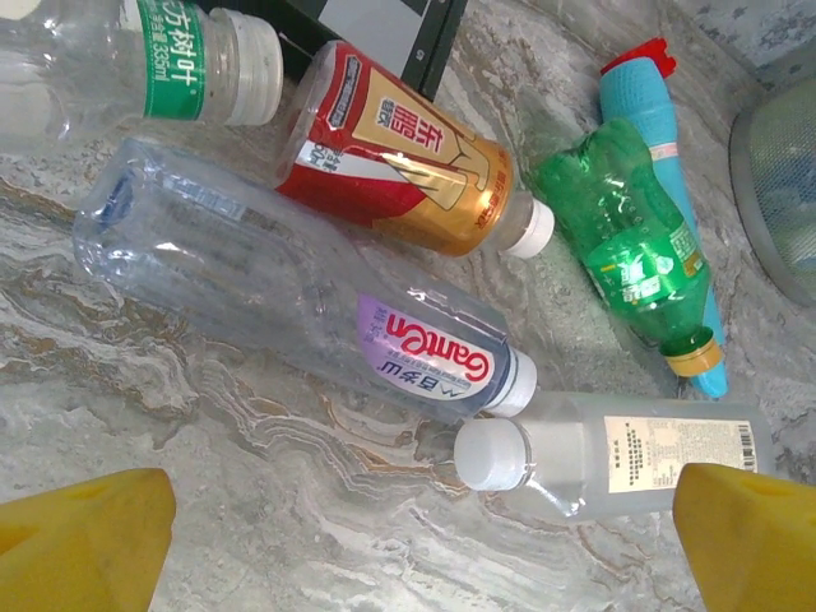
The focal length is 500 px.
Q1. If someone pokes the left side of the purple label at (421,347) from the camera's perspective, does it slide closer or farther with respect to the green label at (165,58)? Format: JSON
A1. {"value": "farther"}

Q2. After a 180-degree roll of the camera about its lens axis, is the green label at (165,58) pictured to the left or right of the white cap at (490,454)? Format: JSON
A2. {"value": "right"}

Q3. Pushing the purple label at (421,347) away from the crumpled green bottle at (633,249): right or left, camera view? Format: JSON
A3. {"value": "left"}

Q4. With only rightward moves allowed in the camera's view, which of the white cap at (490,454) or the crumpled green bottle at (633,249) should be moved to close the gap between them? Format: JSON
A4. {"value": "the white cap"}

